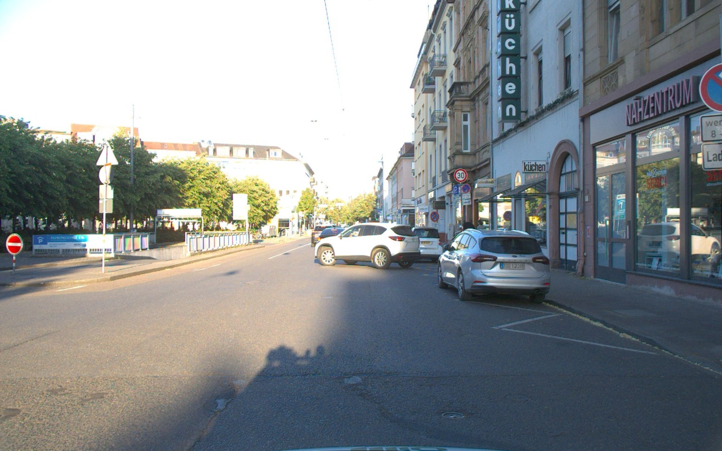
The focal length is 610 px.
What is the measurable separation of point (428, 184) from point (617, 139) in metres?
40.9

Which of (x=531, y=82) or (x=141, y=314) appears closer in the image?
(x=141, y=314)

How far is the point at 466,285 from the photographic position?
12.6m

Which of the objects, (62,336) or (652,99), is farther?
(652,99)

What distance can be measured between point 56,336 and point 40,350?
863 mm

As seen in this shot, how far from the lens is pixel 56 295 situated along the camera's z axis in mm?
14765

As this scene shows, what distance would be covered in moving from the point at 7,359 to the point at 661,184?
1268cm

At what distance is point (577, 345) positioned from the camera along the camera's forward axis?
7.95 m

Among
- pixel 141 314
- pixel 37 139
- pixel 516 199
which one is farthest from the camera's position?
pixel 37 139

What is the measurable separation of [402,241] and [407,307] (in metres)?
11.2

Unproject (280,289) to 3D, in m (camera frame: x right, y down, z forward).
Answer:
(-2.05, 1.54, 14.43)

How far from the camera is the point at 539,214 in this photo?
23.4 meters

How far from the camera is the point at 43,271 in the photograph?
21094mm

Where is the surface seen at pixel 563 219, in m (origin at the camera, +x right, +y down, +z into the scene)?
(6.58, -0.08, 20.33)

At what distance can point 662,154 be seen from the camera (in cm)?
1338

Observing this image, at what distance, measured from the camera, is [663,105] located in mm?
12933

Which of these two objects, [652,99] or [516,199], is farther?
[516,199]

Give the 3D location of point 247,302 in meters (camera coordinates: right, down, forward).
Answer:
(-2.36, 1.52, 12.00)

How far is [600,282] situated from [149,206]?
41.7 meters

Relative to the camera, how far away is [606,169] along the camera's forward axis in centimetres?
1633

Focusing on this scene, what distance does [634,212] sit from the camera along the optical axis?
1455cm

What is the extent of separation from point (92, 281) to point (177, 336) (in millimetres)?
11605

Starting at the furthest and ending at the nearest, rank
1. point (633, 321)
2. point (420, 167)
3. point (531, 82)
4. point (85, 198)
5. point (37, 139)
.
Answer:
point (420, 167) → point (85, 198) → point (37, 139) → point (531, 82) → point (633, 321)
